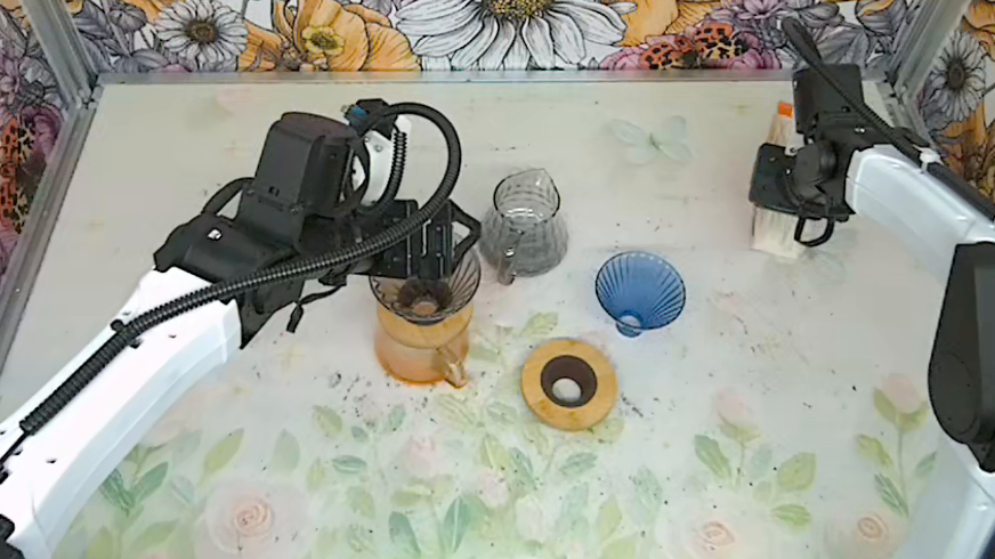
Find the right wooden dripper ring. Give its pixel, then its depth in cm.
(569, 419), 89.2 cm
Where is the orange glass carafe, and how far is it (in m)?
(409, 351), 0.894 m
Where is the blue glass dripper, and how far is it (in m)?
(638, 291), 0.975 m
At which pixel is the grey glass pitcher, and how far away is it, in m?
(534, 239), 0.989 m
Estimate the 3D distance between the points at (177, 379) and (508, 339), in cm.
51.4
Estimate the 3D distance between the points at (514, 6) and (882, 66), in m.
0.558
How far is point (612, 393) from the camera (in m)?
0.929
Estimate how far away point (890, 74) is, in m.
1.272
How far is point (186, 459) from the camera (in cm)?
89.1
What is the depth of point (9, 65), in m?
1.097
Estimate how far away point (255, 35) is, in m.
1.223
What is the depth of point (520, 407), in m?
0.916
